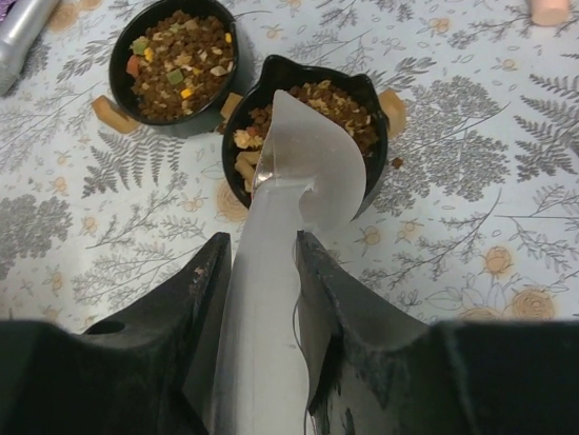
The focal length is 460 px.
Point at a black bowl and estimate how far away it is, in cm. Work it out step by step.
Pixel: (191, 0)
Edge pixels: (131, 116), (232, 15)
Size in the image = √((232 − 131)² + (116 − 15)²) = 143 px
Actual size ≈ 12.5 cm
Depth = focal length × actual size / size in the image = 460 × 12.5 / 143 = 40.2 cm
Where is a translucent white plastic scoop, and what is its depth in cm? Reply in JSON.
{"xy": [308, 172], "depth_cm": 18.8}
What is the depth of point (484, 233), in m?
0.345
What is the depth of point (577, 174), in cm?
33.8
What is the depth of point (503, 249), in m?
0.339
